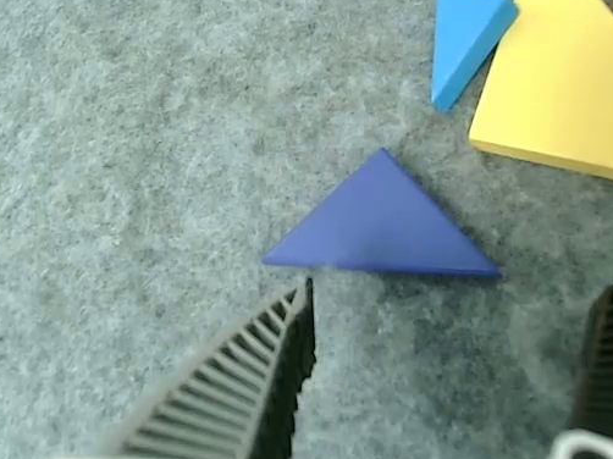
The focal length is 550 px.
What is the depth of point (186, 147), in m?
0.190
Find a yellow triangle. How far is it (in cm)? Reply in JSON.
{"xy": [592, 101], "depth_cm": 14.4}
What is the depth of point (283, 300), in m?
0.116
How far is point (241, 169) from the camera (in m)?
0.180
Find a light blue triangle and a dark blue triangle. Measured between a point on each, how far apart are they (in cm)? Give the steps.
Light blue triangle: pixel (464, 28), depth ≈ 15.8 cm
Dark blue triangle: pixel (381, 227), depth ≈ 14.8 cm
Gap in the image plane ≈ 6.1 cm
Depth gap = 15.8 - 14.8 = 1.0 cm
Straight-line distance = √(gap in the image plane² + depth gap²) = √(6.1² + 1.0²) = 6.2 cm
